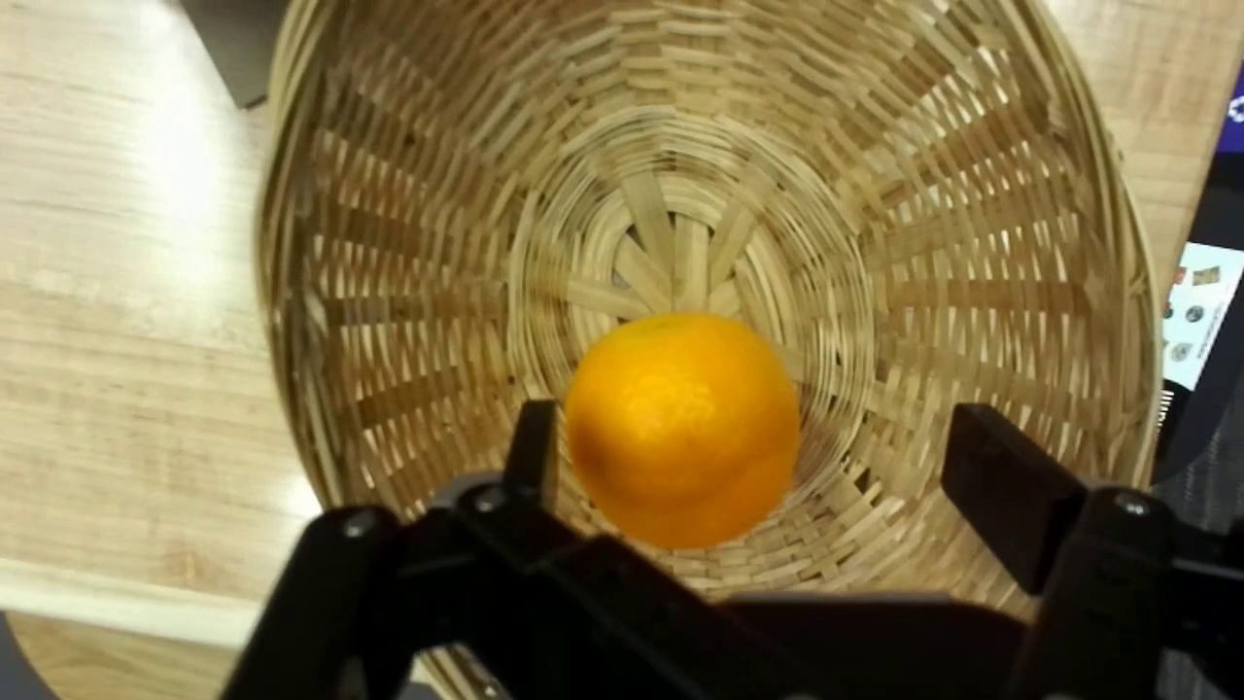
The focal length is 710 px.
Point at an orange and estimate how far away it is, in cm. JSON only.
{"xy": [682, 432], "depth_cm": 15.0}
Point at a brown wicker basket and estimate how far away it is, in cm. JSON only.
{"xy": [418, 194], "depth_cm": 17.4}
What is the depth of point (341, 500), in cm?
15.8
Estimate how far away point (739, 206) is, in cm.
19.0
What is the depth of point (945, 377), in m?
0.18
